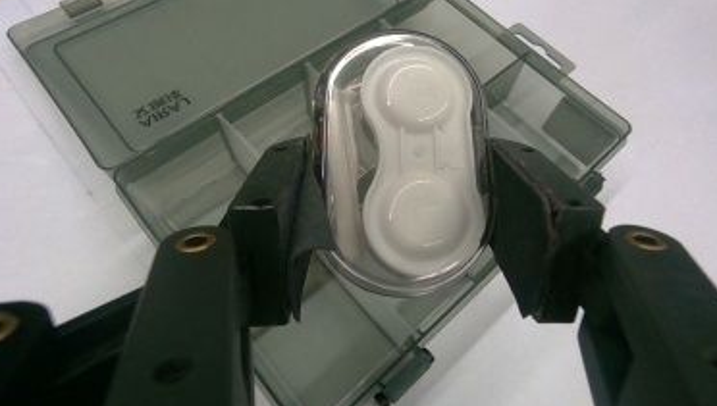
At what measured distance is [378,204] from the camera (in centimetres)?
9.2

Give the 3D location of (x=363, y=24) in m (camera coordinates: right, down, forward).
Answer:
(0.003, -0.089, 0.206)

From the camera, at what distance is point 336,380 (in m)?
0.179

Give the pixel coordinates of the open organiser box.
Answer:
(259,74)

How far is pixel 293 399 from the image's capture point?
0.176m

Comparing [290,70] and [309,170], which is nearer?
[309,170]

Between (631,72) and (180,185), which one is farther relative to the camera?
(631,72)

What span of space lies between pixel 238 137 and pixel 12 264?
4.69 inches

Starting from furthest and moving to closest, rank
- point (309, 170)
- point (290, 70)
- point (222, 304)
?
point (290, 70)
point (309, 170)
point (222, 304)

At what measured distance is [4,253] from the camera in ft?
0.647

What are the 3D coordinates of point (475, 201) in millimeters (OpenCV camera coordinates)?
(27, 0, 95)

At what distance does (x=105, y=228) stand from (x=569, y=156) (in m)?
0.234

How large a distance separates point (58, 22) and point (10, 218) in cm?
12.5

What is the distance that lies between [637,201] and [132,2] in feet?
1.064

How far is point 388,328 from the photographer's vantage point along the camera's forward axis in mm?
184

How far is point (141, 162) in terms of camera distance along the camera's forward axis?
170 millimetres

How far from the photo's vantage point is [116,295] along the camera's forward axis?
19.2cm

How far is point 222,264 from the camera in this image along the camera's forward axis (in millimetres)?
70
